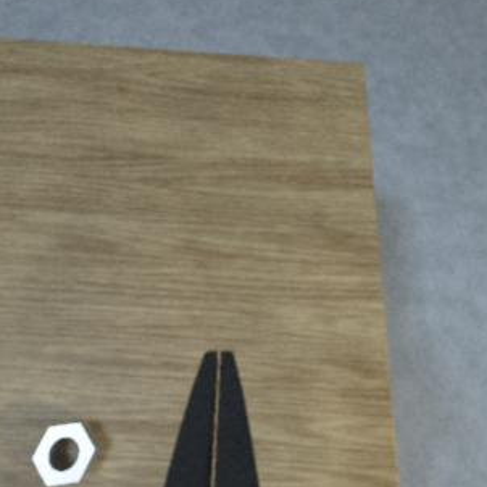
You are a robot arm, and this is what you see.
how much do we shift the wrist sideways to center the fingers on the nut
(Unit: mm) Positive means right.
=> -137
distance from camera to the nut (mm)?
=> 298
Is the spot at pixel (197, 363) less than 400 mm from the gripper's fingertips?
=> Yes.
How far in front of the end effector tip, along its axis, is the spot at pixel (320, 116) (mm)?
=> 344
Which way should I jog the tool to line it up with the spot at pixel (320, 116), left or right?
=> right
